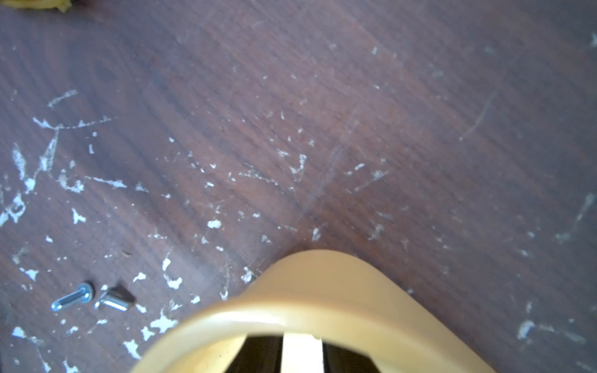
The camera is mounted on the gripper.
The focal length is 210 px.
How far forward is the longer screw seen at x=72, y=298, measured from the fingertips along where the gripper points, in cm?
approx. 1.9 centimeters

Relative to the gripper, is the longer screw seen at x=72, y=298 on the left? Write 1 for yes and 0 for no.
1

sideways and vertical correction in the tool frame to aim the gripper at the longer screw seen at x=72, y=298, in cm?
left 13.6 centimeters and down 2.6 centimeters

